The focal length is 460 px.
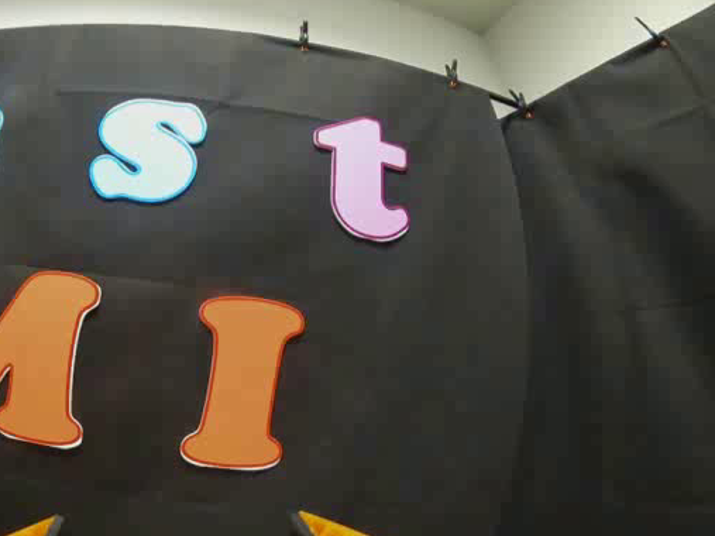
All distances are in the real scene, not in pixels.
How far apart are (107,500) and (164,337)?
0.304 meters

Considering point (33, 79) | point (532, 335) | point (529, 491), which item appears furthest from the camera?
point (532, 335)

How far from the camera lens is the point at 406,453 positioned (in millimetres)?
718

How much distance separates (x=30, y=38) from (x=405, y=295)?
957 millimetres

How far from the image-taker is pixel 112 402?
1.835 feet

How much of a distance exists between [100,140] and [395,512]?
89.1 centimetres

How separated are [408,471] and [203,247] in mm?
546

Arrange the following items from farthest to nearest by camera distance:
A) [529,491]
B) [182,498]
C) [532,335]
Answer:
[532,335] → [529,491] → [182,498]

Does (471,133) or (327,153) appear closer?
(327,153)

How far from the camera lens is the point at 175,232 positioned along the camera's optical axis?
0.668 metres

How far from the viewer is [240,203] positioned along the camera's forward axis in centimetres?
72.5

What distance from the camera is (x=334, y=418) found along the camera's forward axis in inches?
26.93

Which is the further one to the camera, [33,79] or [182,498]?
[33,79]

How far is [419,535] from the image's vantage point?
69.2 cm

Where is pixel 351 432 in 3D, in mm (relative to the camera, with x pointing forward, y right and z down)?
(689, 5, 292)

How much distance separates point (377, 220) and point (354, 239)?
69mm

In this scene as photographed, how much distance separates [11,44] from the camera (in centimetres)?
64.6

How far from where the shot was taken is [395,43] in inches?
55.21

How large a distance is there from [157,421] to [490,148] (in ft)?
3.182

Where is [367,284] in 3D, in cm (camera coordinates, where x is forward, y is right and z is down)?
(77.2, 1.7, 3.0)

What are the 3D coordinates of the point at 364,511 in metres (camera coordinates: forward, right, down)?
(0.663, 0.047, 0.445)

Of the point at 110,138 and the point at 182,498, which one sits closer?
the point at 182,498

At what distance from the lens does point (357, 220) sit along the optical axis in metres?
0.810
